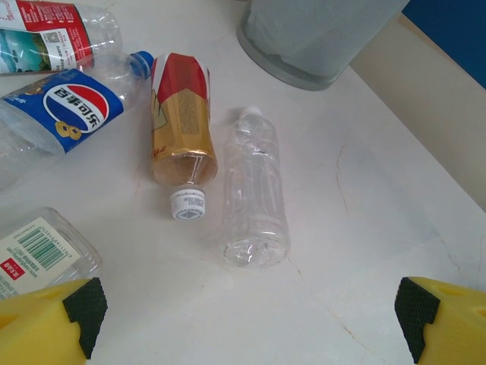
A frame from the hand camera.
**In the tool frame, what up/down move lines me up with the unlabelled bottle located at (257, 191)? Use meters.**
0.059 meters down

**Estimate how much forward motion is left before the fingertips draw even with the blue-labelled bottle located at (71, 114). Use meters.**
0.188 meters

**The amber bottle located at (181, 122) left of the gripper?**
yes

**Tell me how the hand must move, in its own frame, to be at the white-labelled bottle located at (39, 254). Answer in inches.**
4.8 inches left, 1.6 inches down and 2.6 inches forward

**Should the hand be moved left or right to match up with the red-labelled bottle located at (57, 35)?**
left

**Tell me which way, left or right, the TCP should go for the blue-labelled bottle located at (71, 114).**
left

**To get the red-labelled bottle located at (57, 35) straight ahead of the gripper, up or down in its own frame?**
up

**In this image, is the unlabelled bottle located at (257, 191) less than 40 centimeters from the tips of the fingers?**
yes

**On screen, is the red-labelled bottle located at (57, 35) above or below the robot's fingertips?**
above

